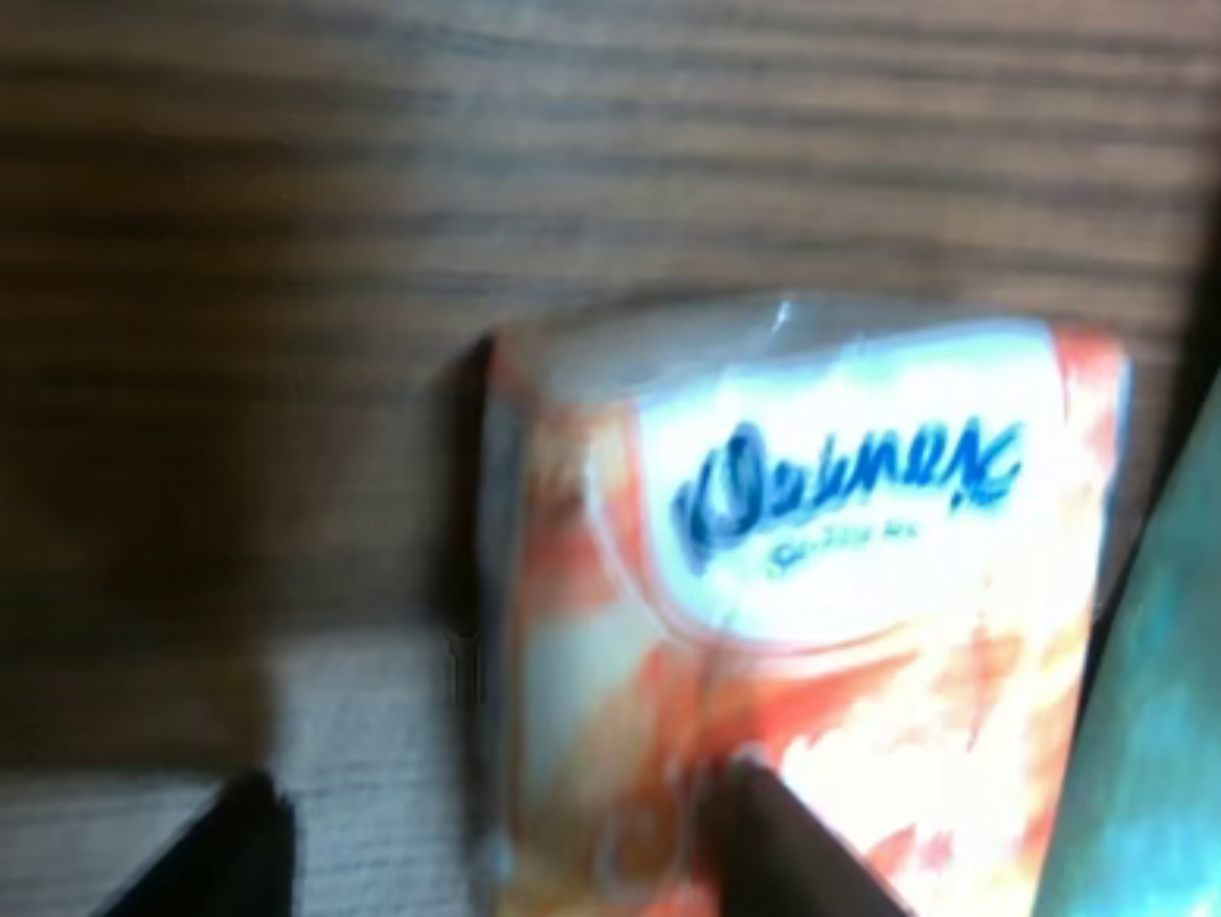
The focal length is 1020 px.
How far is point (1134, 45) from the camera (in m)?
0.101
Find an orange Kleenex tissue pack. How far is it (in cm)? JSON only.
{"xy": [798, 475], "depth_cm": 7.8}
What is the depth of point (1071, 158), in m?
0.103
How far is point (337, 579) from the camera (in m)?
0.099
